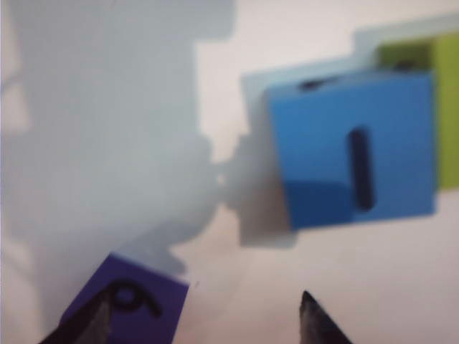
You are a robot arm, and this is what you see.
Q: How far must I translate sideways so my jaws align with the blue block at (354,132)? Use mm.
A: right 47 mm
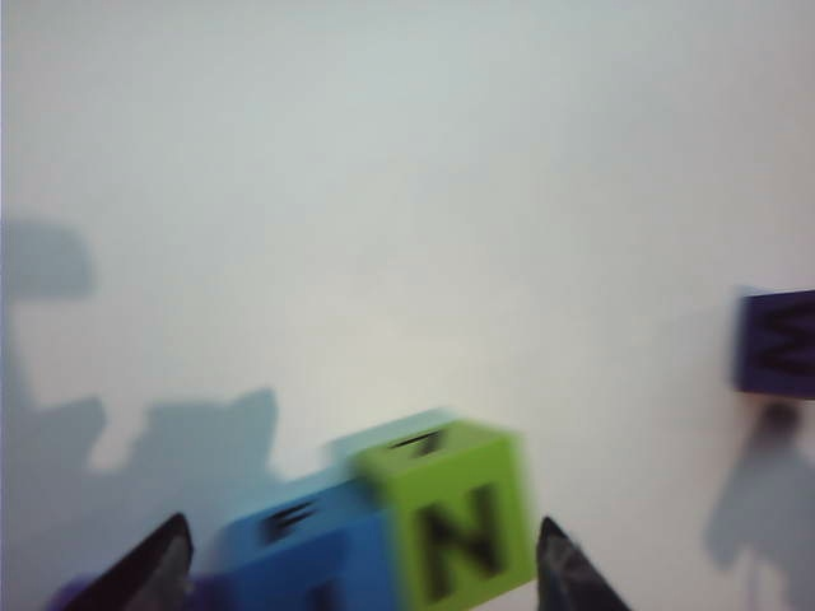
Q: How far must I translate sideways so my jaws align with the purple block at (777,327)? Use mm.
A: right 186 mm
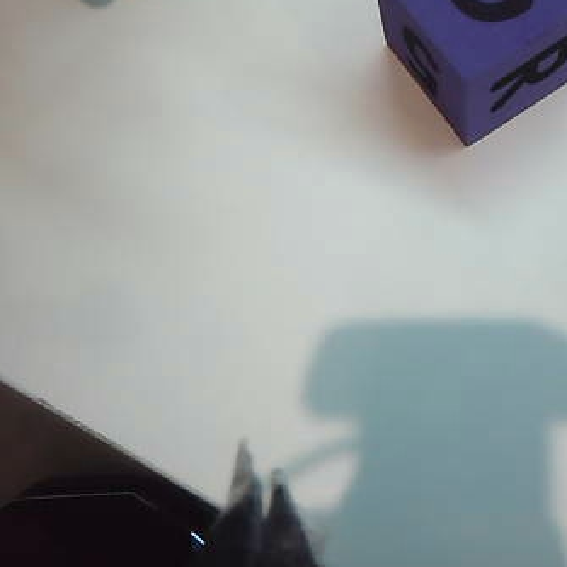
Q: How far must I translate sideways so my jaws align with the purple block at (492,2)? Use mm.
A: right 50 mm
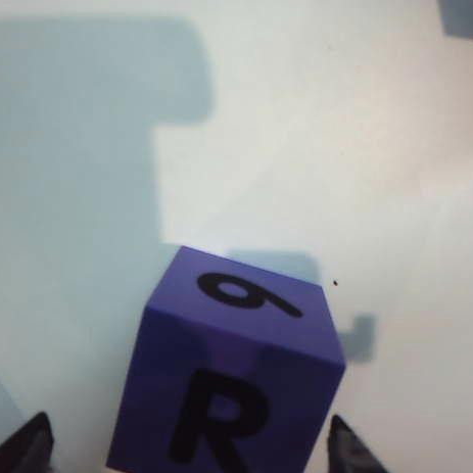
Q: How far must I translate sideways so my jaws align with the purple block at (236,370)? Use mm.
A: right 10 mm
